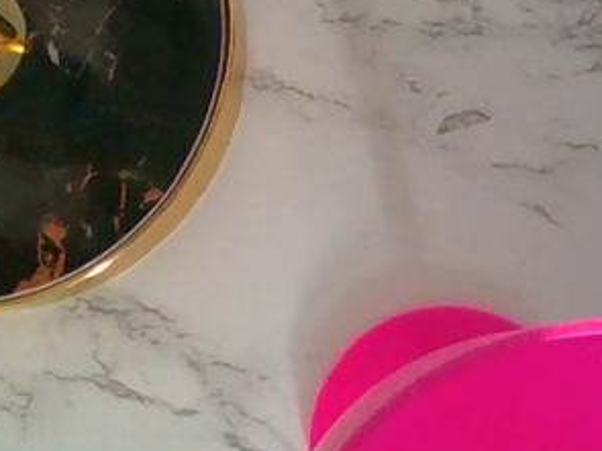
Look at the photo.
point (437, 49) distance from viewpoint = 9.2 in.
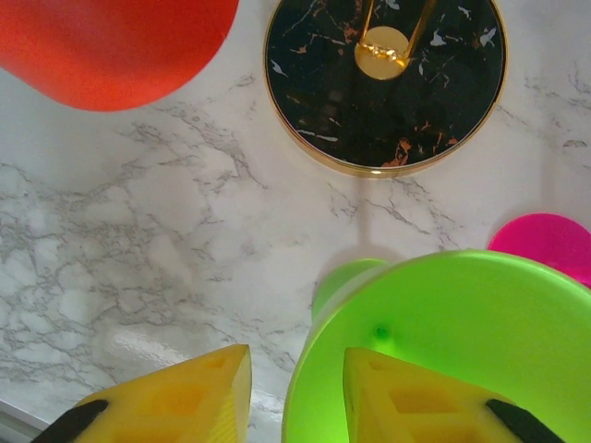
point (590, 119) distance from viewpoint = 9.4 in.
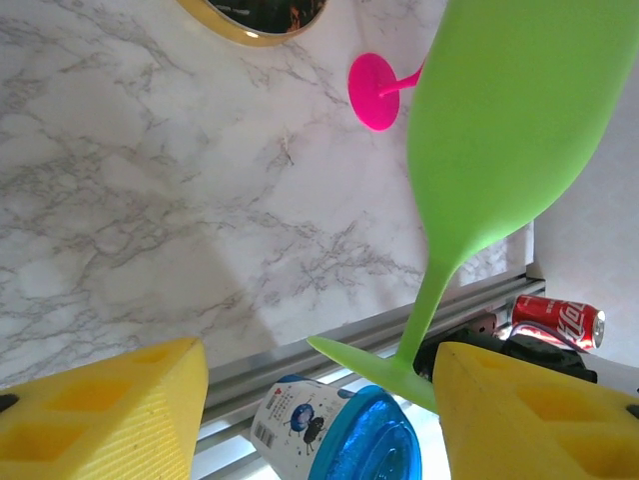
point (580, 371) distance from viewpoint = 14.8 in.
